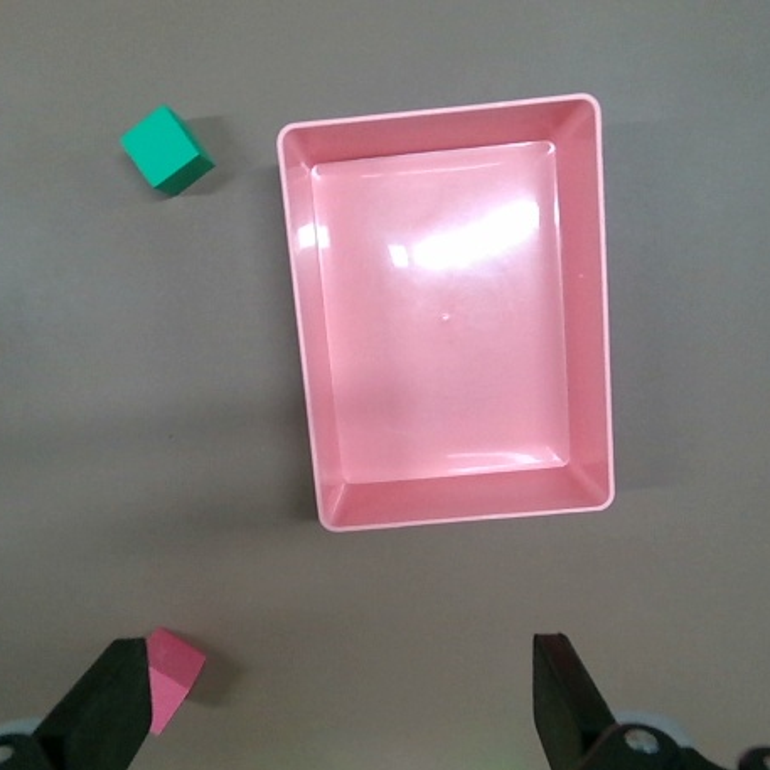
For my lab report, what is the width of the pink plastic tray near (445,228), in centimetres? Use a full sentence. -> Measured across, the pink plastic tray near (445,228) comes to 24.4 centimetres.
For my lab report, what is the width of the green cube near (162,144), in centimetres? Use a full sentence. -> Measured across, the green cube near (162,144) comes to 5.3 centimetres.
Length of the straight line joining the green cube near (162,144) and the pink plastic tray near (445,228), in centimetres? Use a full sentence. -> Measured in 3D, the distance from the green cube near (162,144) to the pink plastic tray near (445,228) is 25.0 centimetres.
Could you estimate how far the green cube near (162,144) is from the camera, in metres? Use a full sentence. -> Relative to the camera, the green cube near (162,144) sits at a depth of 0.533 metres.
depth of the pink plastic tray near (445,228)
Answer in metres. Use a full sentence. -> The estimated depth of the pink plastic tray near (445,228) from the camera is 0.586 metres.
